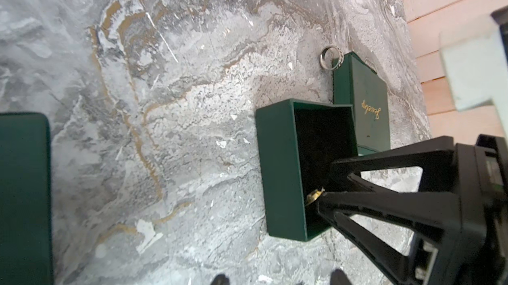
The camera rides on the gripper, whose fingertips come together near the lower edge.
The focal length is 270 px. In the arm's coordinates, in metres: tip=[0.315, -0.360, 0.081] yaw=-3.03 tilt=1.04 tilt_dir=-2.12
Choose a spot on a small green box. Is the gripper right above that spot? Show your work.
Small green box: at (358, 86)
Going straight down, the gripper lands at: (188, 261)
Offset right in the image: about 0.151 m
Offset up in the image: about 0.131 m
Image right, in the arm's axes = (cos(yaw), sin(yaw)) = (cos(-3.03), sin(-3.03)) = (-0.994, -0.111)
Image up, in the arm's axes = (-sin(yaw), cos(yaw)) = (0.111, -0.994)
Move = offset right * image right + offset up * image up = 0.151 * (-0.994, -0.111) + 0.131 * (0.111, -0.994) = (-0.136, -0.147) m
Goal = tip + move = (0.315, -0.360) + (-0.136, -0.147) = (0.179, -0.507) m
Length of the move = sqrt((-0.136)^2 + (-0.147)^2) = 0.200 m
Lined up (within 0.02 m)? 0.200 >= 0.02, so no
